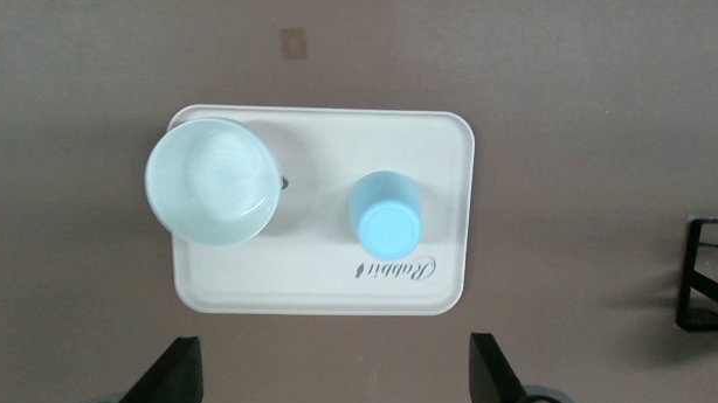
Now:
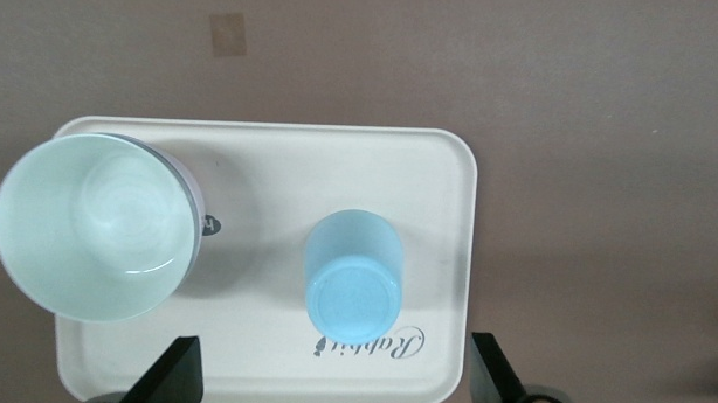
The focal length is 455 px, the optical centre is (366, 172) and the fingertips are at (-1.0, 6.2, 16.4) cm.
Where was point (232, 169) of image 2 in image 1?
[296, 142]
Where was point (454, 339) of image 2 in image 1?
[457, 266]
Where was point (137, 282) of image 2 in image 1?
[233, 222]
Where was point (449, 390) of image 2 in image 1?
[453, 302]
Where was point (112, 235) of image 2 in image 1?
[213, 190]
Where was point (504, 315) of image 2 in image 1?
[494, 248]
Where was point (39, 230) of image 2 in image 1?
[168, 187]
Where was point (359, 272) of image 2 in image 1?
[394, 211]
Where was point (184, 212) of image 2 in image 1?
[265, 172]
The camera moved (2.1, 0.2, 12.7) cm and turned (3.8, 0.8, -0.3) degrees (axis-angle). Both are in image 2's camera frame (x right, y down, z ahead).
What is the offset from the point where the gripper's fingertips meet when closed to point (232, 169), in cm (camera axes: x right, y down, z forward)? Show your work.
Same point in image 1: (296, 142)
Lens distortion: small
Corrected for the turn = (296, 142) rotated by (-3.8, -0.8, 0.3) degrees = (290, 172)
Parallax in x = 290 - 232 = 58 px
Pixels from centre = 290 - 366 = -76 px
Depth = (focal length * move right - pixels from centre * move ahead) / parallax = (455 * 2.1 - (-76) * 12.7) / 58 = (955.5 - (-965.2)) / 58 = 1920.7 / 58 = 33.1 cm
Right of the camera = (x - centre x) * depth / focal length = (232 - 366) * 33.1 / 455 = -9.7 cm
Down from the camera = (y - centre y) * depth / focal length = (169 - 172) * 33.1 / 455 = -0.2 cm
From the fingertips = (right, down, depth) - fingertips = (-9.7, -0.2, 33.1) - (-1.0, 6.2, 16.4) = (-8.7, -6.4, 16.7) cm
Between the fingers? no
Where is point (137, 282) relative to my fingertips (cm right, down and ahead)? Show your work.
Same point in image 1: (233, 222)
Lens distortion: small
Corrected for the turn = (233, 222) rotated by (-3.8, -0.8, 0.3) degrees = (224, 252)
Parallax in x = 224 - 137 = 87 px
Pixels from centre = 224 - 366 = -142 px
Depth = (focal length * move right - pixels from centre * move ahead) / parallax = (455 * 2.1 - (-142) * 12.7) / 87 = (955.5 - (-1803.4)) / 87 = 2758.9 / 87 = 31.7 cm
Right of the camera = (x - centre x) * depth / focal length = (137 - 366) * 31.7 / 455 = -16.0 cm
Down from the camera = (y - centre y) * depth / focal length = (282 - 172) * 31.7 / 455 = 7.7 cm
From the fingertips = (right, down, depth) - fingertips = (-16.0, 7.7, 31.7) - (-1.0, 6.2, 16.4) = (-15.0, 1.5, 15.3) cm
Between the fingers? no
